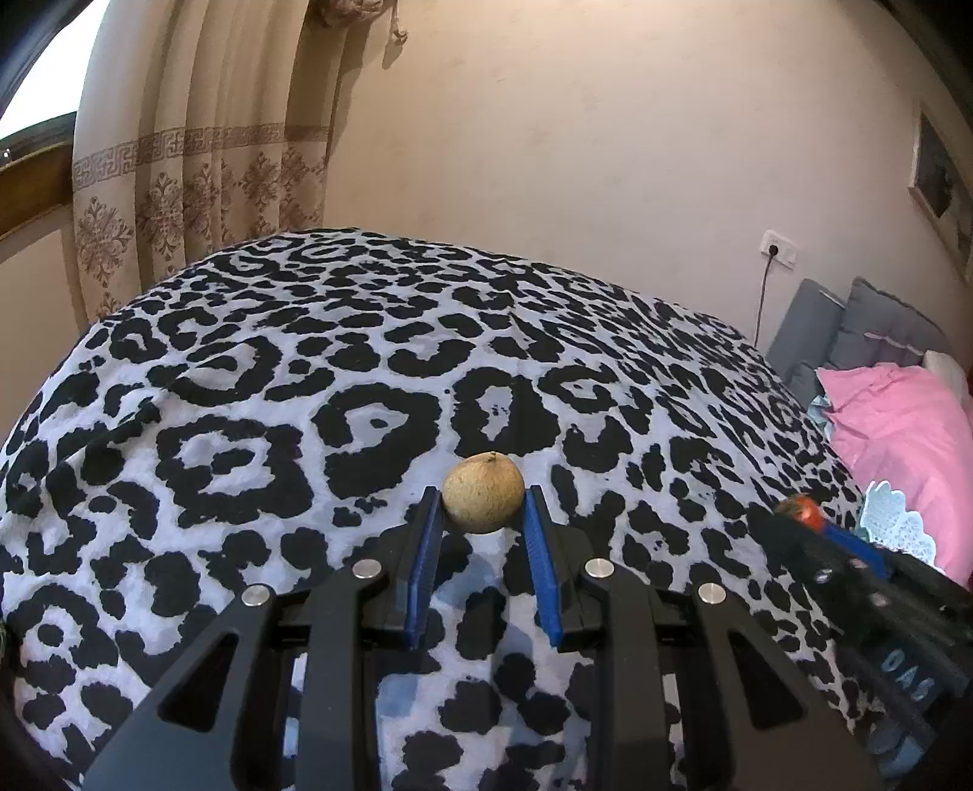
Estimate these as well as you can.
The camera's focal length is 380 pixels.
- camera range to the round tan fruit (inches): 4.4
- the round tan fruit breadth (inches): 1.0
